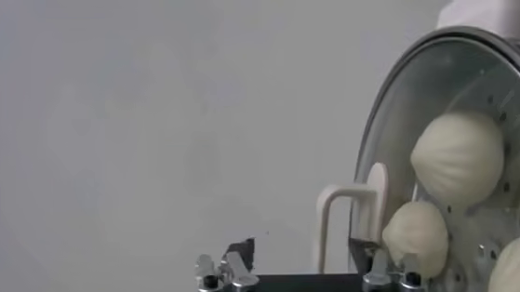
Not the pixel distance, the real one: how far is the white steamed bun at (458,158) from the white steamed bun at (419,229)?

About 89 millimetres apart.

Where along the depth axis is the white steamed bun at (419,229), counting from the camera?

About 289 millimetres.

